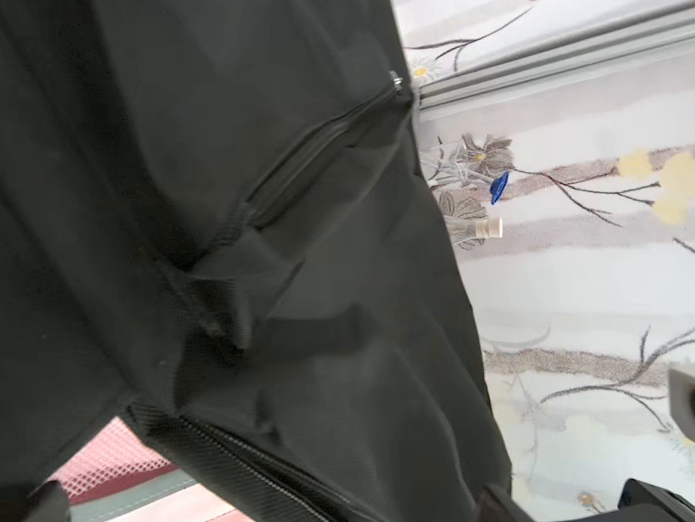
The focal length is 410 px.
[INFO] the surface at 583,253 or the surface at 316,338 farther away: the surface at 583,253
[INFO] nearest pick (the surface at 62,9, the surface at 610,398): the surface at 62,9
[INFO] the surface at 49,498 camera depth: 3 inches
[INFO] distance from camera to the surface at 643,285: 24 inches
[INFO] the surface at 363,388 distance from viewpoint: 7 inches
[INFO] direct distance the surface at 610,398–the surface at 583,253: 7 inches
